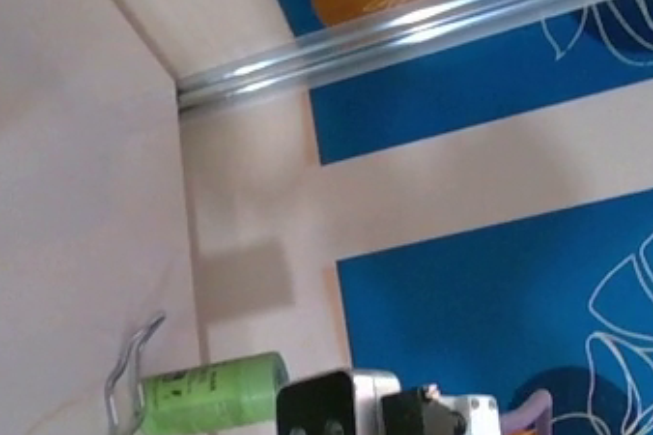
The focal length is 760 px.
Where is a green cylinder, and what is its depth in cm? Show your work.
Location: (207, 395)
Edge pixels: (205, 366), (218, 430)
Span in pixels = √((218 − 205)² + (430 − 366)²) = 65 px
True span ≈ 4.8 cm
Depth = focal length × true span ÷ span in pixels = 760 × 4.8 ÷ 65 = 56.1 cm
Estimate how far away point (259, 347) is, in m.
0.785
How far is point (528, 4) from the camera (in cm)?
77.5
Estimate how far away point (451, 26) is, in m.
0.796
